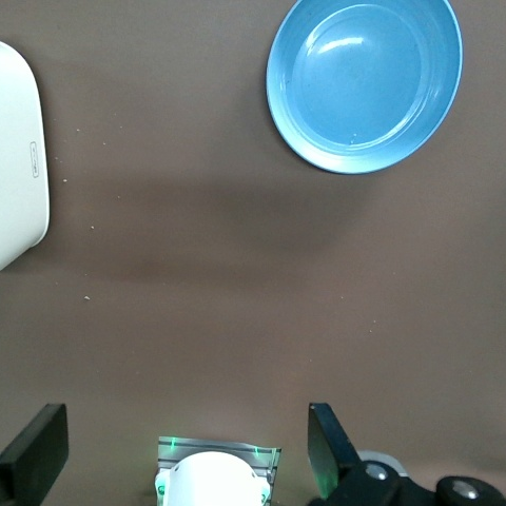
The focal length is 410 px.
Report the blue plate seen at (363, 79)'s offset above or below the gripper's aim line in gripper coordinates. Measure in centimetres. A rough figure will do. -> up: 23
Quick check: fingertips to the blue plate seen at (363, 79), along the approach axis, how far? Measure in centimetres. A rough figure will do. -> 29
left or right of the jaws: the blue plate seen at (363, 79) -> right
